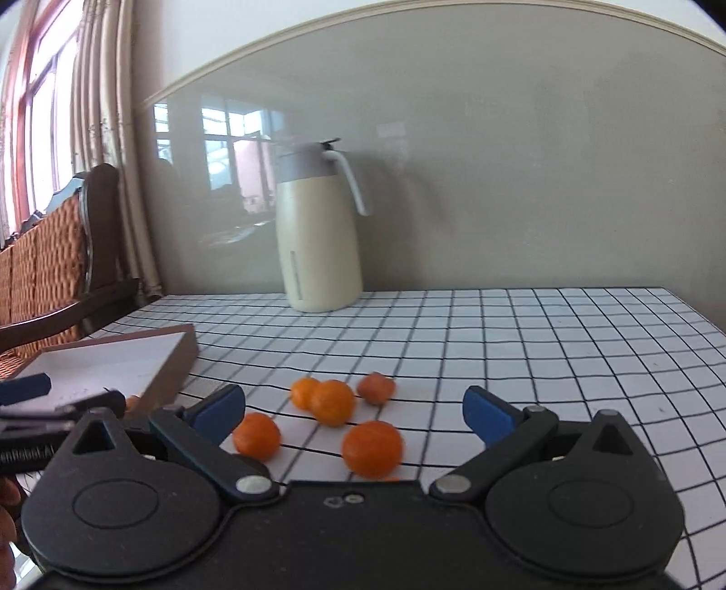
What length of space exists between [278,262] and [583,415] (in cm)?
62.3

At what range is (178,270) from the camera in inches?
32.04

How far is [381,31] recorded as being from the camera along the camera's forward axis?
0.48 m

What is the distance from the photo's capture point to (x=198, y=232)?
0.75 m

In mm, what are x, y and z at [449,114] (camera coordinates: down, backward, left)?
(-338, -502, -160)

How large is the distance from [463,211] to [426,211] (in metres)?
0.07

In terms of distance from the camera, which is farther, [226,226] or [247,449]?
[226,226]

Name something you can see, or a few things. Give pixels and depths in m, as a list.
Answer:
- wall (424, 219): 0.581 m

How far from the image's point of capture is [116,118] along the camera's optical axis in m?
0.66

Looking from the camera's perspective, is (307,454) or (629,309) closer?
(307,454)

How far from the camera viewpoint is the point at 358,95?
0.54 metres

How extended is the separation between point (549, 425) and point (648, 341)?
383mm

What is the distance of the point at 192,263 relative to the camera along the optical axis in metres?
0.79

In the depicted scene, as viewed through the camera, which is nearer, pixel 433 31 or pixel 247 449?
pixel 247 449

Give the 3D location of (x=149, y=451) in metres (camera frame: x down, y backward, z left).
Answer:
(0.038, -0.074, 0.056)

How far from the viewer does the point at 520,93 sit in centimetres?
44.7

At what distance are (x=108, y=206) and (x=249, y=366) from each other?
70.3 centimetres

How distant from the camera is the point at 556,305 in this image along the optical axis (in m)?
0.45
